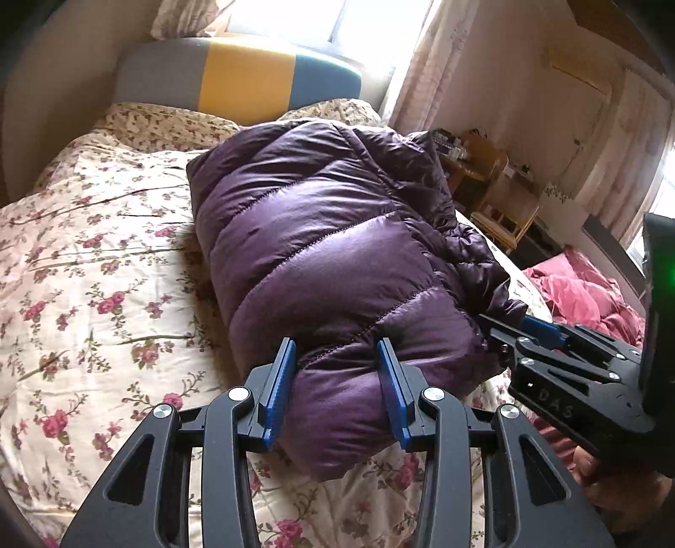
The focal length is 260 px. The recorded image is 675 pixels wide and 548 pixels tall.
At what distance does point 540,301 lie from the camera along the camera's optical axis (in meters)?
0.420

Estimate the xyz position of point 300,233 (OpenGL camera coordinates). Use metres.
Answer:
(-0.022, 0.028, -0.150)

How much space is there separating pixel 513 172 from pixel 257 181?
2.272 metres

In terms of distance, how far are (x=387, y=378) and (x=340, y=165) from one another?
0.166 m

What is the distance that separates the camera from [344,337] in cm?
12.4

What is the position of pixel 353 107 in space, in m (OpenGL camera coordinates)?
(0.080, 0.833, -1.036)

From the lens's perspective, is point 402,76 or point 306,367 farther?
point 402,76

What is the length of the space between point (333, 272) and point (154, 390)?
0.490 ft

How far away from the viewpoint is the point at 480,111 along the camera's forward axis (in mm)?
1700

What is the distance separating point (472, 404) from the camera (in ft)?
0.668

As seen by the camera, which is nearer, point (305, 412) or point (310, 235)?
point (305, 412)

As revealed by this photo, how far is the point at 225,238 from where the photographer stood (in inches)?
6.45

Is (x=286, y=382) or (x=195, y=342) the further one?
(x=195, y=342)

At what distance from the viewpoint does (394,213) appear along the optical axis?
0.569ft

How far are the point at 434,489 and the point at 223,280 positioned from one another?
0.513 feet

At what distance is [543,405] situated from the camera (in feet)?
0.251

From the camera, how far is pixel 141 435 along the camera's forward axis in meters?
0.049
